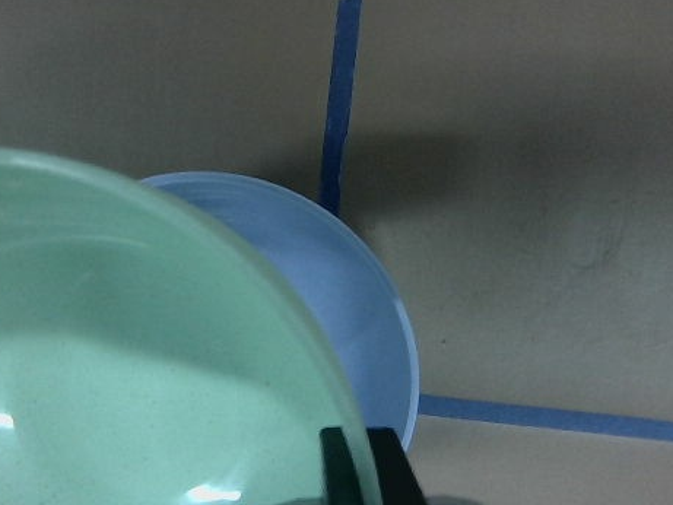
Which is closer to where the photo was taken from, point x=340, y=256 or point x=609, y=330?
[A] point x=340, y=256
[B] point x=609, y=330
[A]
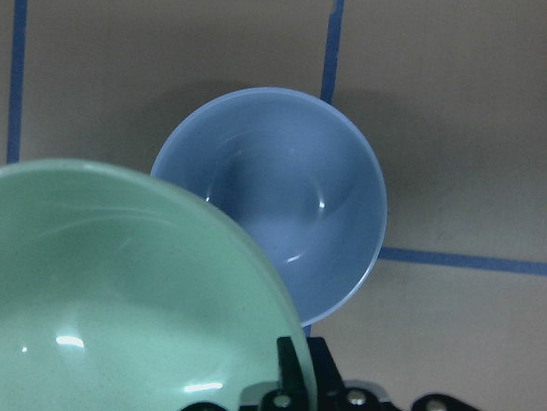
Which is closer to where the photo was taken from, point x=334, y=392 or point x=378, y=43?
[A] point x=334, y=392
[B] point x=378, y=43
[A]
